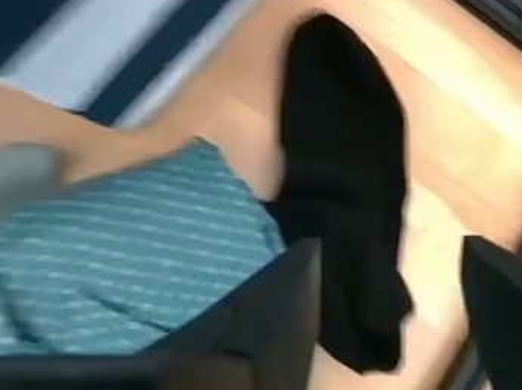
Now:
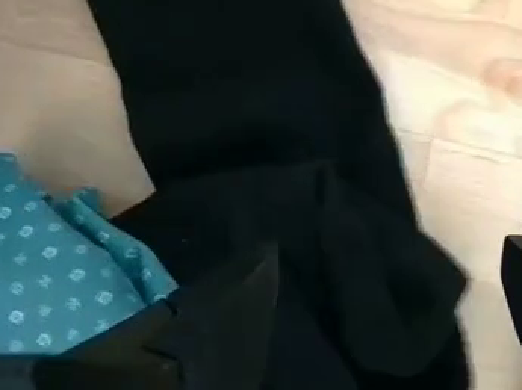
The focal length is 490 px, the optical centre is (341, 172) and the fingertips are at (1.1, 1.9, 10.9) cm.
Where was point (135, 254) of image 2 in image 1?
[268, 223]
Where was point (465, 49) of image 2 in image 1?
[451, 194]
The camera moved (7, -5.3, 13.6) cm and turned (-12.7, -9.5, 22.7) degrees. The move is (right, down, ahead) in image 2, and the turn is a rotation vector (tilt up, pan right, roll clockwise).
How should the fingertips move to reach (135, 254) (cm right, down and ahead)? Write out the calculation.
Same point in image 1: (268, 223)
Lens distortion: small
Without the rotation = (268, 223) rotated by (12.7, 9.5, -22.7) degrees = (352, 125)
Parallax in x = 352 - 135 = 217 px
Pixels from centre = 352 - 341 = 11 px
Depth = (focal length * move right - pixels from centre * move ahead) / parallax = (490 * 7 - 11 * 13.6) / 217 = (3430 - 149.6) / 217 = 3280.4 / 217 = 15.1 cm
Right of the camera = (x - centre x) * depth / focal length = (135 - 341) * 15.1 / 490 = -6.3 cm
Down from the camera = (y - centre y) * depth / focal length = (254 - 172) * 15.1 / 490 = 2.5 cm
Offset = (right, down, depth) - fingertips = (-6.3, 2.5, 15.1) - (1.1, 1.9, 10.9) = (-7.4, 0.6, 4.2) cm
Would the fingertips close on that exact spot? no
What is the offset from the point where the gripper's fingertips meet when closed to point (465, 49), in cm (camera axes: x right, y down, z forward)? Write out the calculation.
Same point in image 1: (451, 194)
Lens distortion: small
Without the rotation = (451, 194) rotated by (12.7, 9.5, -22.7) degrees = (520, 20)
Parallax in x = 520 - 465 = 55 px
Pixels from centre = 520 - 341 = 179 px
Depth = (focal length * move right - pixels from centre * move ahead) / parallax = (490 * 7 - 179 * 13.6) / 55 = (3430 - 2434.4) / 55 = 995.6 / 55 = 18.1 cm
Right of the camera = (x - centre x) * depth / focal length = (465 - 341) * 18.1 / 490 = 4.6 cm
Down from the camera = (y - centre y) * depth / focal length = (49 - 172) * 18.1 / 490 = -4.5 cm
Offset = (right, down, depth) - fingertips = (4.6, -4.5, 18.1) - (1.1, 1.9, 10.9) = (3.5, -6.4, 7.2) cm
Would the fingertips close on that exact spot? no
